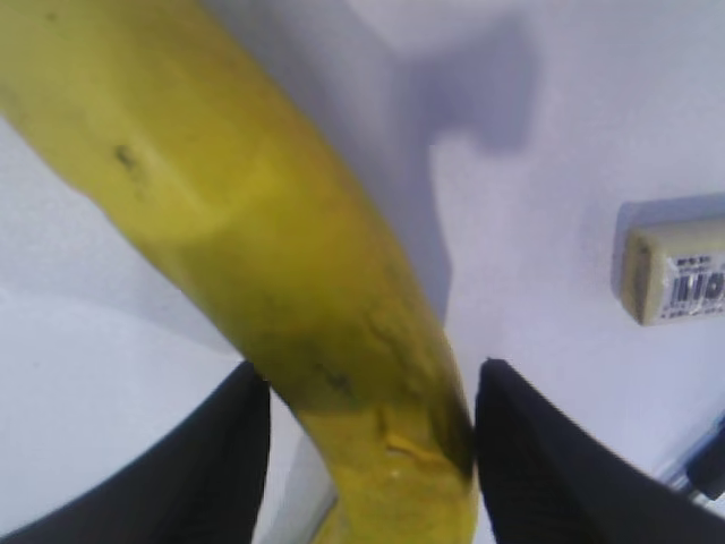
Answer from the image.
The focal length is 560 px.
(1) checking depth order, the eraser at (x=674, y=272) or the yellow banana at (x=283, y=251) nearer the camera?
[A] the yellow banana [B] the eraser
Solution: A
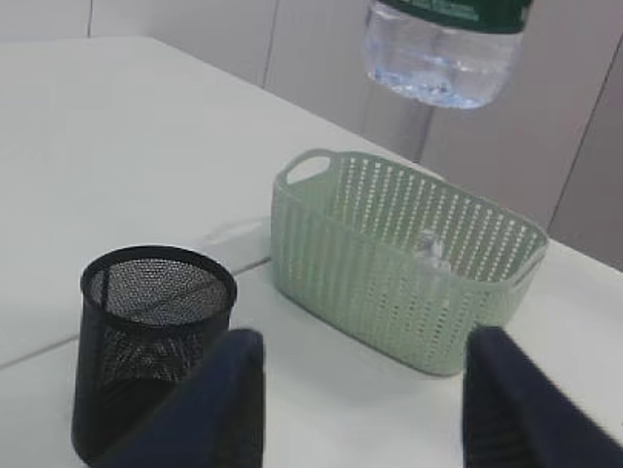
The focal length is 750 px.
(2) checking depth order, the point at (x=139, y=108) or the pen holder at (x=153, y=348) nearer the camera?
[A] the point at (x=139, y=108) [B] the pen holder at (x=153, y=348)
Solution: B
